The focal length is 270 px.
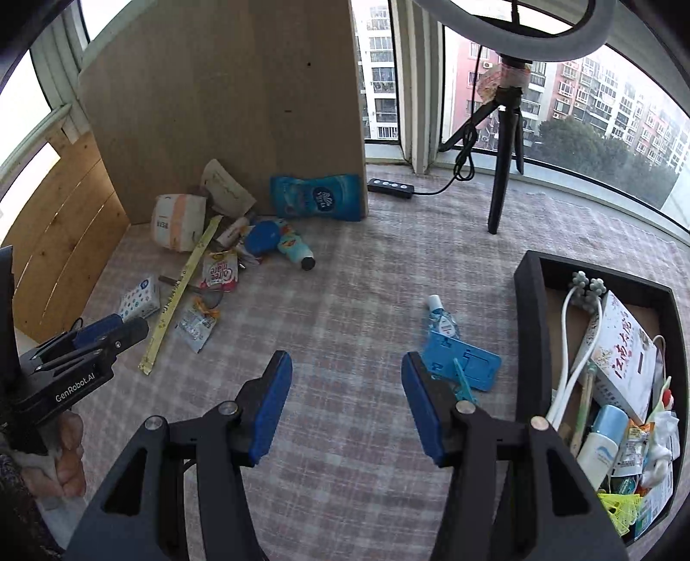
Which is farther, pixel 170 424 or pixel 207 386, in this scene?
pixel 207 386

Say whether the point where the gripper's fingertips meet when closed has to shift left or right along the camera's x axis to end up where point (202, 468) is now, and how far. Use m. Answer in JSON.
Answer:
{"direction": "left", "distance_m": 0.038}

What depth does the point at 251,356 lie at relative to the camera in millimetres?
266

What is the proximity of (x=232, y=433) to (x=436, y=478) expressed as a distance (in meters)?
0.203

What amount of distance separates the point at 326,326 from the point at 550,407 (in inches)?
9.02

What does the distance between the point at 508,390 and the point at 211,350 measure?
0.323 meters

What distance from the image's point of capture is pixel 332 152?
287mm

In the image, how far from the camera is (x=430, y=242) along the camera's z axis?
0.312 meters

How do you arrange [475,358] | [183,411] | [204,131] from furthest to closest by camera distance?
[204,131]
[183,411]
[475,358]

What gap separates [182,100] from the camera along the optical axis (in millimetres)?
247

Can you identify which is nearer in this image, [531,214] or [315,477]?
[315,477]

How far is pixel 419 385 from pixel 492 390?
0.580ft

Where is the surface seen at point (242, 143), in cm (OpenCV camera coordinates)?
(-13.7, -19.0, 29.4)

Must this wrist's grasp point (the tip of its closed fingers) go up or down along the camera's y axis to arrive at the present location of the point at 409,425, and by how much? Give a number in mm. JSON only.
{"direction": "down", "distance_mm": 87}

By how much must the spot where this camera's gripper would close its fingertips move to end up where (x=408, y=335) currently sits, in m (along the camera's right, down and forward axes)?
(0.061, 0.011, 0.127)

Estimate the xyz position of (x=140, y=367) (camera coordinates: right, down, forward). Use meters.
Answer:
(-0.281, 0.110, 0.269)

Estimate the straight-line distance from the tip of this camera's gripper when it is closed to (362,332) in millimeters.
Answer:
137

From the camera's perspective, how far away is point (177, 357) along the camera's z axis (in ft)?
0.903

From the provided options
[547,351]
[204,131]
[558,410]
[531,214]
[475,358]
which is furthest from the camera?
[531,214]

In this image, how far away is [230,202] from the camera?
13.53 inches

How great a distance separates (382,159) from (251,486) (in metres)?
0.479

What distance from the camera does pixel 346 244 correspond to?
327 millimetres

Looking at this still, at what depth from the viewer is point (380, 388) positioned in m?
0.233

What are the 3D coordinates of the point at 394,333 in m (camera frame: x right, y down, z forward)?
(0.048, 0.046, 0.260)

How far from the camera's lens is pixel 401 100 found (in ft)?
1.021

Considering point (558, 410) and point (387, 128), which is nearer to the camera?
point (558, 410)

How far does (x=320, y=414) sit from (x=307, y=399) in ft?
0.063
